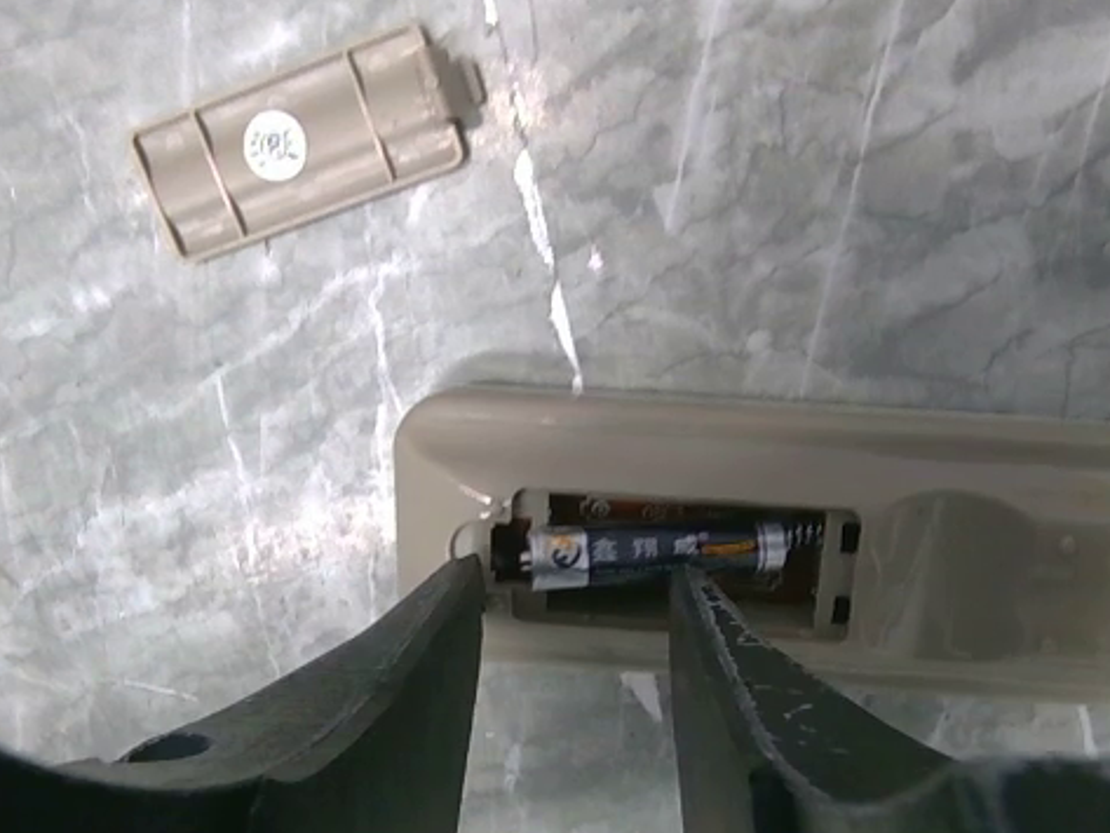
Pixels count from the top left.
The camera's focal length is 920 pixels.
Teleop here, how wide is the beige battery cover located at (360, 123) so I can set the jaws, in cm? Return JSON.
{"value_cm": 2.3}
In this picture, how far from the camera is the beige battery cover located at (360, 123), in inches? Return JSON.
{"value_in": 6.1}
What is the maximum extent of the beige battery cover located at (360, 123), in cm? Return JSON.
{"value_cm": 6.2}
